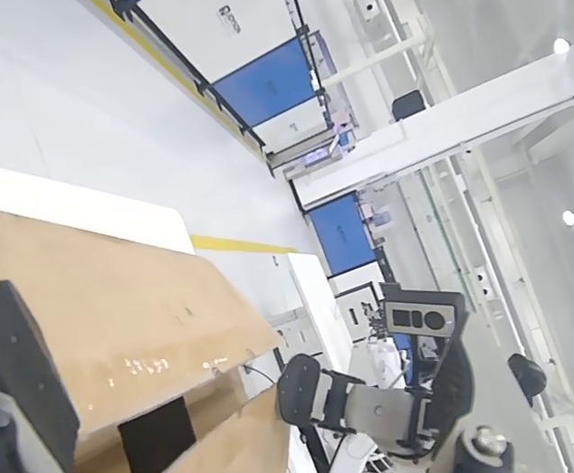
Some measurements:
Is the gap between the camera and pixel (481, 119) smaller than 9 feet? Write 1 for yes and 0 for no.
0
Is the gap between the camera and pixel (58, 47) smaller than 10 feet? Write 1 for yes and 0 for no.
1
Is the gap between the camera and pixel (165, 170) smaller than 3.9 feet? Write 1 for yes and 0 for no.
0
Is the gap between the camera and pixel (509, 263) smaller than 9 feet? Write 1 for yes and 0 for no.
0
Is the gap between the camera and pixel (119, 117) smaller than 17 feet? Write 1 for yes and 0 for no.
1
Is the gap between the camera and pixel (283, 8) smaller than 9 feet? Write 1 for yes and 0 for no.
0
Estimate how far pixel (283, 8) lies from pixel (509, 263) in the physical scene.
16.3 feet.
Find the real distance, not the image one, between pixel (509, 279) and pixel (481, 119).
8.1 feet.
